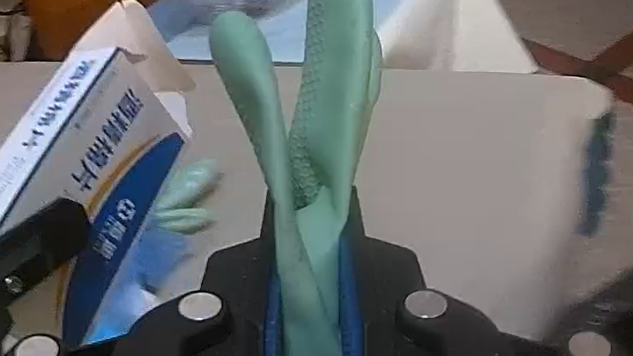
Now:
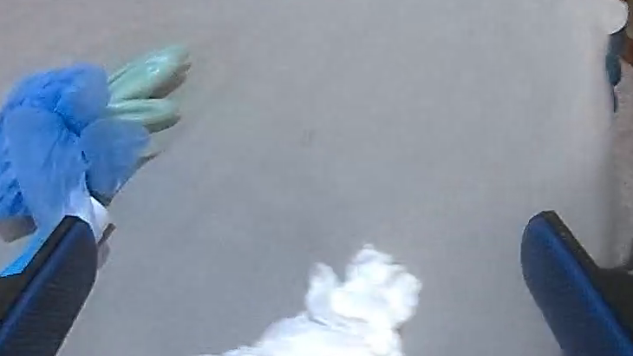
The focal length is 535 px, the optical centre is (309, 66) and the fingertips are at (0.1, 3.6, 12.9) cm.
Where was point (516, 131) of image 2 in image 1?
[491, 232]
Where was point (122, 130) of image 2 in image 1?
[167, 238]
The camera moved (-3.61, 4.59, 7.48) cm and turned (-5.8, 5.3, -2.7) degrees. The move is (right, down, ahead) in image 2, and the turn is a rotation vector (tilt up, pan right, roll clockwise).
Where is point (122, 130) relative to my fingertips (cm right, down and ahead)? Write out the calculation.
Same point in image 1: (167, 238)
Lens distortion: too large to triangulate
Depth ≈ 28.8 cm
Right of the camera ≈ -10.5 cm
Down from the camera ≈ 3.6 cm
Offset = (right, down, depth) - fingertips = (-10.5, 3.6, 28.8) - (0.1, 3.6, 12.9) = (-10.6, 0.0, 15.9) cm
Between the fingers? no
